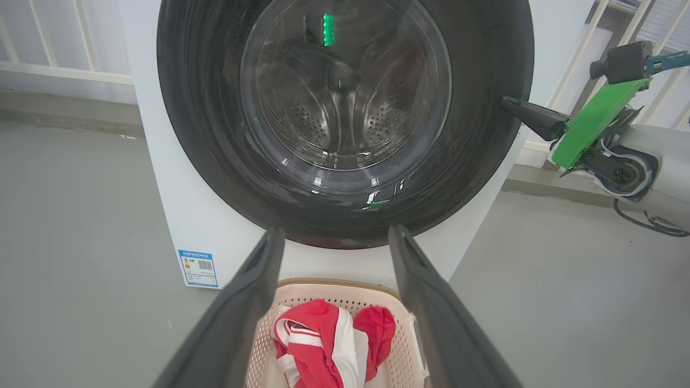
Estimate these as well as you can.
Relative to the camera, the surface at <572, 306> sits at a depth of 78.6 cm.
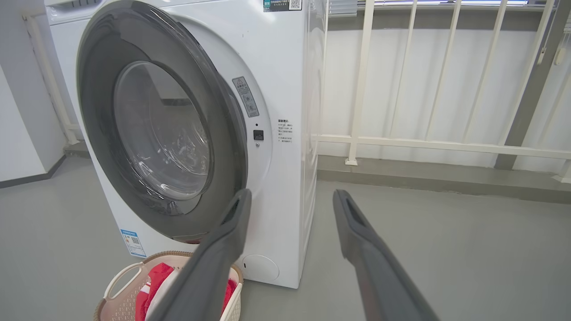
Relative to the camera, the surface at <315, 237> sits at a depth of 84.7 cm.
